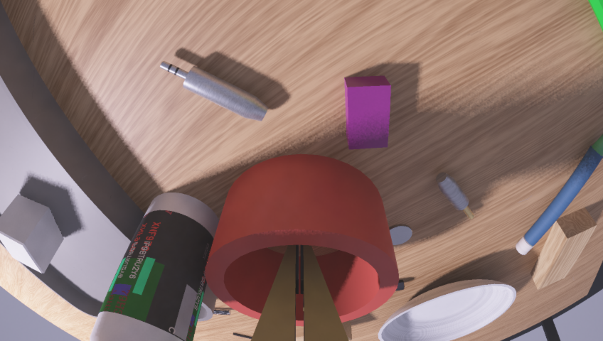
distance to the bowl at <449, 311> minus distance to the plug at <220, 91> = 138 mm.
sensor-to-bottle at <161, 274> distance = 120 mm.
which farther the coin at <400, 234> or the block at <367, 111> = The coin.
nearer item, the spot at <560, 285> vs the marker at <563, 197> = The marker at <563, 197>.
